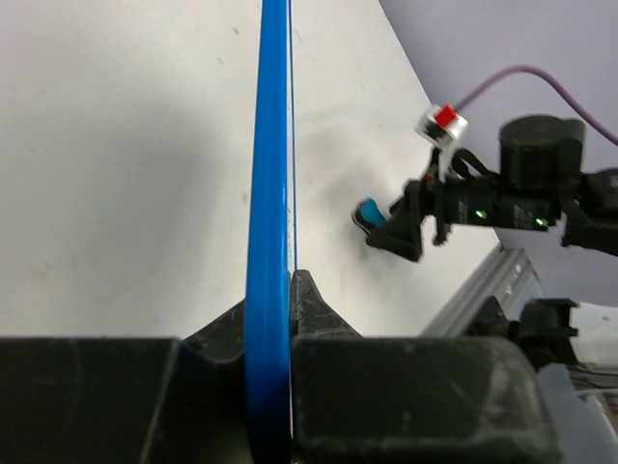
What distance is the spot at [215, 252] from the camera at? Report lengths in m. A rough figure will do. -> 0.39 m
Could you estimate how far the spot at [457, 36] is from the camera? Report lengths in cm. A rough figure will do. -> 71 cm
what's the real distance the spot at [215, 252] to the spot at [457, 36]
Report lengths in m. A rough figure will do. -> 0.64 m
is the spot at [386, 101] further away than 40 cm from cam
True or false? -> True
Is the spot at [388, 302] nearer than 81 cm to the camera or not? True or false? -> True
